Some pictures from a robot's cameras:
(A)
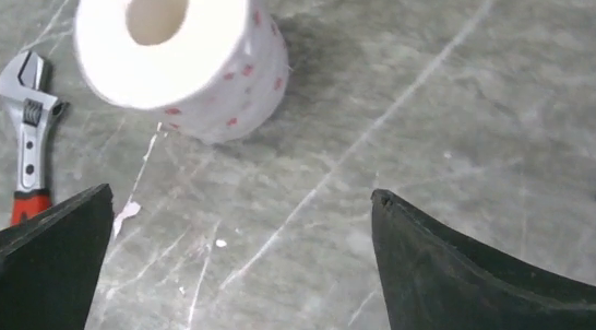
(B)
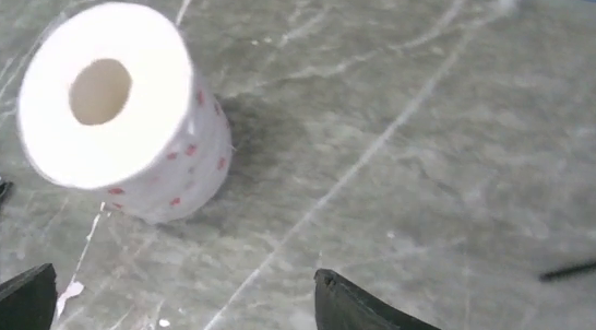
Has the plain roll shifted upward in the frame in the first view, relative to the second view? yes
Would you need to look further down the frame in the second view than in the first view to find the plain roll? yes
